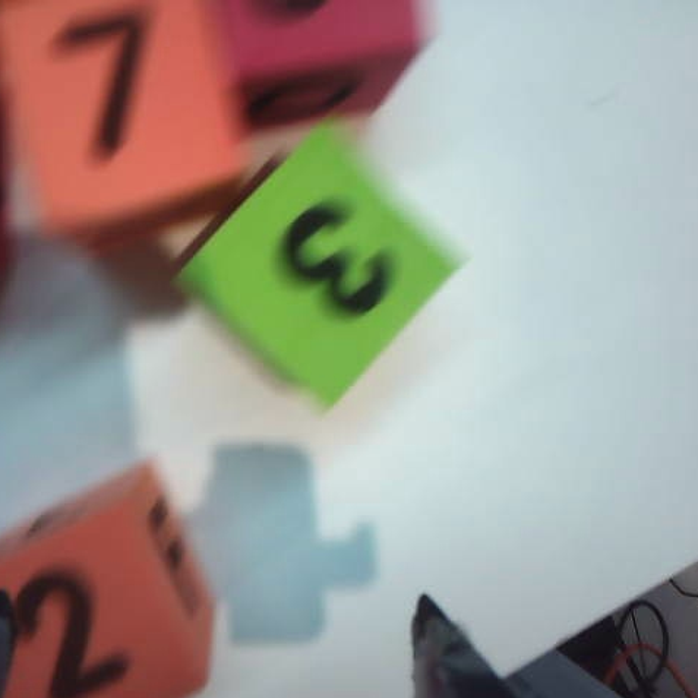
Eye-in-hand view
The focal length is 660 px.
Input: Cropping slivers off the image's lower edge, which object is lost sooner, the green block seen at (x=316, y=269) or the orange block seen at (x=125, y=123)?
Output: The green block
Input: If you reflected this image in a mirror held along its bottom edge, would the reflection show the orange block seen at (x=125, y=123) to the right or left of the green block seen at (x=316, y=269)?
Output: Left
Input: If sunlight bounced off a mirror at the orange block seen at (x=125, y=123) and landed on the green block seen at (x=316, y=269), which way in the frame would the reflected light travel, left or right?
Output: Right
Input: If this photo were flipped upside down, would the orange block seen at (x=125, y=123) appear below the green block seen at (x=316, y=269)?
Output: Yes
